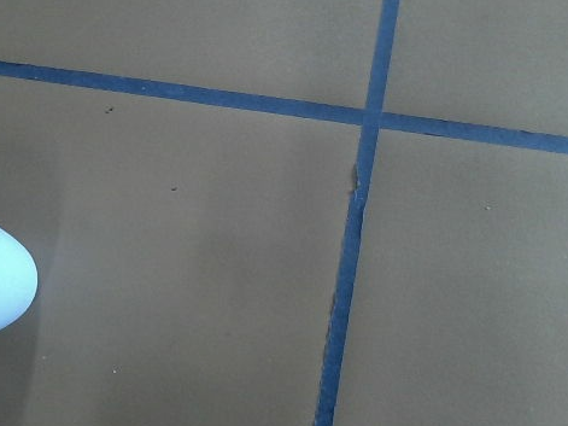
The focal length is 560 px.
### How much is the distance from the spot at pixel (174, 425) to the spot at pixel (527, 58)?
[1] 137 mm
[2] 294 mm
[3] 30 mm
[4] 64 mm
[2]

### What's the distance from my viewpoint to the spot at pixel (257, 269)?
[1] 158 mm
[2] 321 mm
[2]

### please estimate depth for the spot at pixel (186, 305)
[1] 559 mm
[2] 319 mm
[3] 104 mm
[4] 182 mm
[2]

### What is the true 3D distance from the spot at pixel (257, 269) to the spot at pixel (68, 75)?
[1] 85 mm
[2] 120 mm
[3] 170 mm
[3]

### camera to the spot at pixel (174, 425) distance pls
[1] 309 mm
[2] 145 mm
[3] 32 mm
[4] 68 mm
[1]

